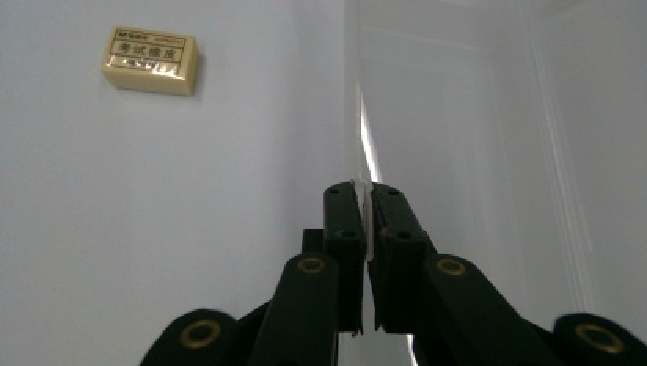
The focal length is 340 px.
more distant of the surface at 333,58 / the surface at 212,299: The surface at 333,58.
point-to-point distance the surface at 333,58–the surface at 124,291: 13 cm.
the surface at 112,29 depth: 14 cm.
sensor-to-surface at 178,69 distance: 14 cm.
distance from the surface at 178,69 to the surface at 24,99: 6 cm.
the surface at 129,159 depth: 14 cm.
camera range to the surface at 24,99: 14 cm.
